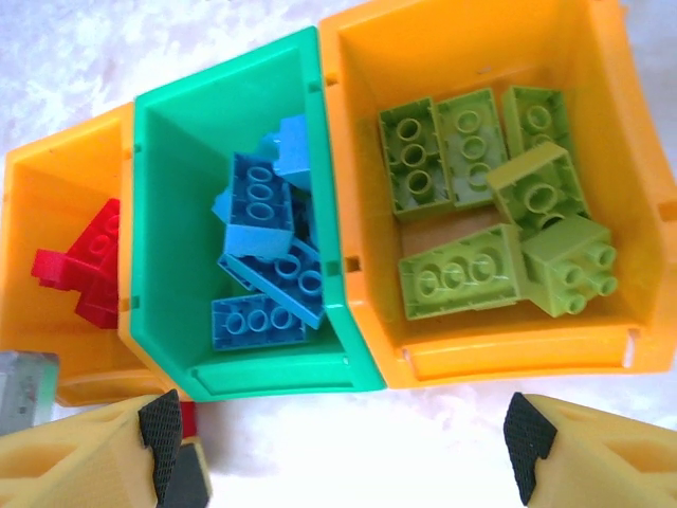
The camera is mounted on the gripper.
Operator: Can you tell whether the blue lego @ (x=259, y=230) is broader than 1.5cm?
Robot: Yes.
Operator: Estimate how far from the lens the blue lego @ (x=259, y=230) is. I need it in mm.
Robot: ~199mm.
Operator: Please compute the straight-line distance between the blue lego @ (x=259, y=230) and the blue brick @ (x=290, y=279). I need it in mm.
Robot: ~41mm.
